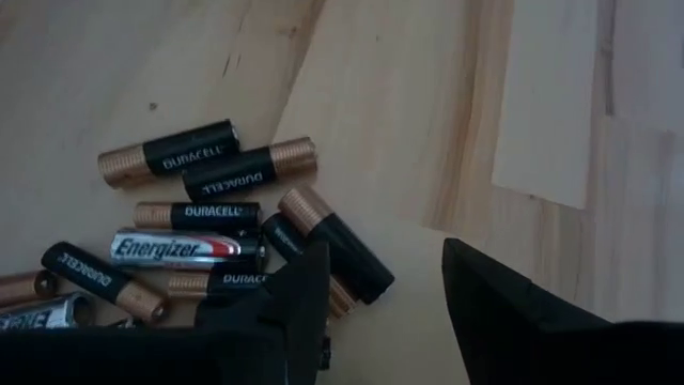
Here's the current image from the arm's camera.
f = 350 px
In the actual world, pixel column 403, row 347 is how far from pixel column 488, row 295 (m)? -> 0.060 m
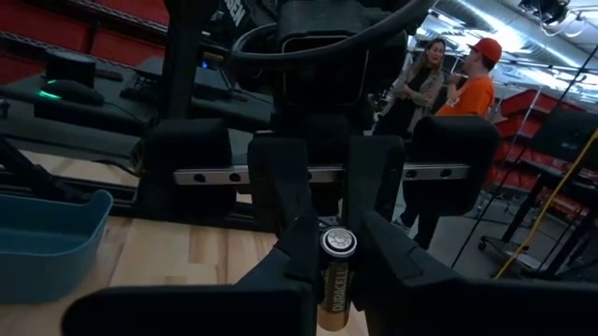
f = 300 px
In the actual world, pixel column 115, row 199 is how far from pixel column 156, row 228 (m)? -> 0.088 m
